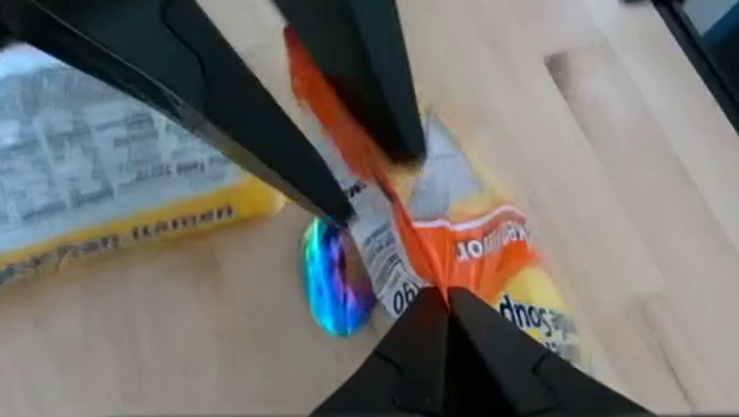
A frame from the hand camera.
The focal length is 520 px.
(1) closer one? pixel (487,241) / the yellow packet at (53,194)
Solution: Pixel (487,241)
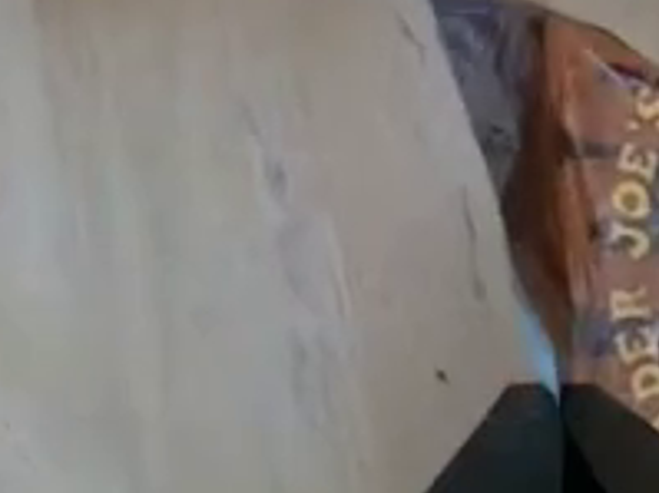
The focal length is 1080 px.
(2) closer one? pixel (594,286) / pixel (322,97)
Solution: Pixel (594,286)
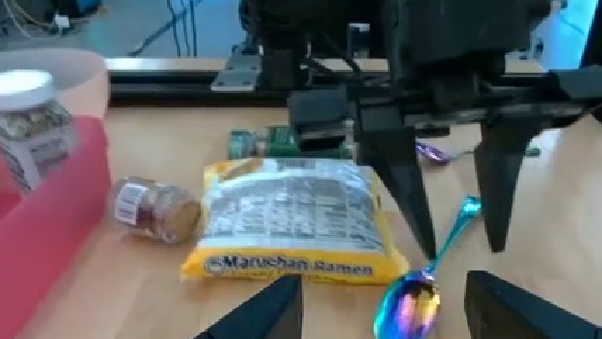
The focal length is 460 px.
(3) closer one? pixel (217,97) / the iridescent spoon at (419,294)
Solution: The iridescent spoon at (419,294)
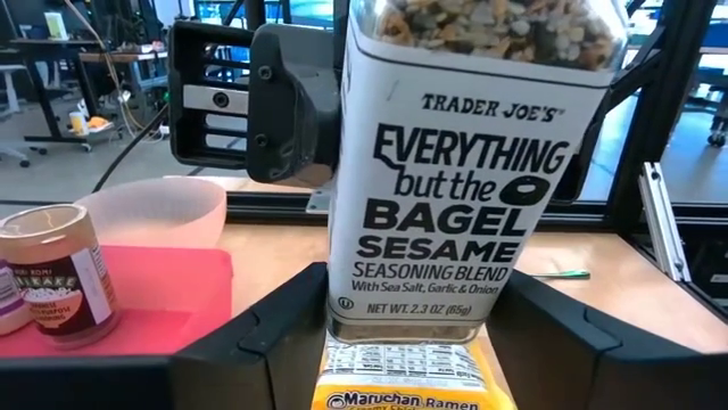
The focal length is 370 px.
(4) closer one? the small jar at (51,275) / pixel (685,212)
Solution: The small jar at (51,275)
